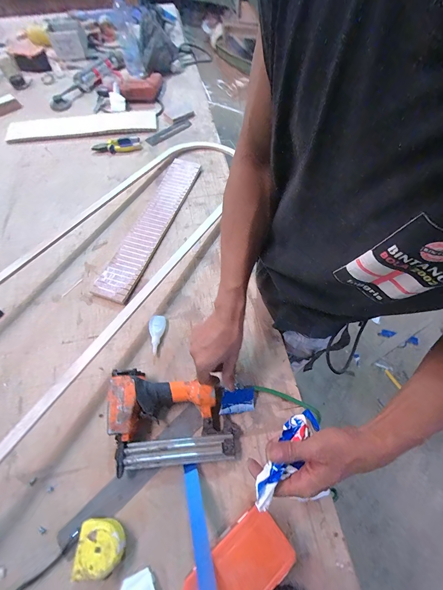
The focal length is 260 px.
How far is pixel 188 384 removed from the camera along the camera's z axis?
1.586ft

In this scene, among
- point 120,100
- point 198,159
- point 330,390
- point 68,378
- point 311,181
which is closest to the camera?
point 311,181

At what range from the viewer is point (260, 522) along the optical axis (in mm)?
370

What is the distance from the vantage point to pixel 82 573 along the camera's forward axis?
365 millimetres

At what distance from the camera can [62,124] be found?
2.805 ft

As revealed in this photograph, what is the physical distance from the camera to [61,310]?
0.59 meters

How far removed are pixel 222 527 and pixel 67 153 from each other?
3.452 ft

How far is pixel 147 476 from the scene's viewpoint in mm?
448

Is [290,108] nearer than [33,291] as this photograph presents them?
Yes

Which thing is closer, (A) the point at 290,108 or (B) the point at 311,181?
(A) the point at 290,108

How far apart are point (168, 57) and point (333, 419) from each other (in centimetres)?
171.3

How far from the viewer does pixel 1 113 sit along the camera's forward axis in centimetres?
90.5

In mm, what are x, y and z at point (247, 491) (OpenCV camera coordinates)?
(44, 335, 439)

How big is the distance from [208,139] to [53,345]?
784 mm

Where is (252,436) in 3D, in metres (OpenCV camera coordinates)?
(0.057, 0.262, 0.476)

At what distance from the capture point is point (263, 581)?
33.9 cm

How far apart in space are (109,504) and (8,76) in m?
1.40

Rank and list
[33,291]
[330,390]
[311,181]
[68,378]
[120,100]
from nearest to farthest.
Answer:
[311,181]
[68,378]
[33,291]
[120,100]
[330,390]

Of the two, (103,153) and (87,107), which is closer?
(103,153)

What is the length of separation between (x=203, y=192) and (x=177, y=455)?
66.4 centimetres

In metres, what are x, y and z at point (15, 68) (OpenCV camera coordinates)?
(-0.732, -0.805, 0.915)

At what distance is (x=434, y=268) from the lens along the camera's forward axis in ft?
0.70

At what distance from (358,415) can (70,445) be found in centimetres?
121.5
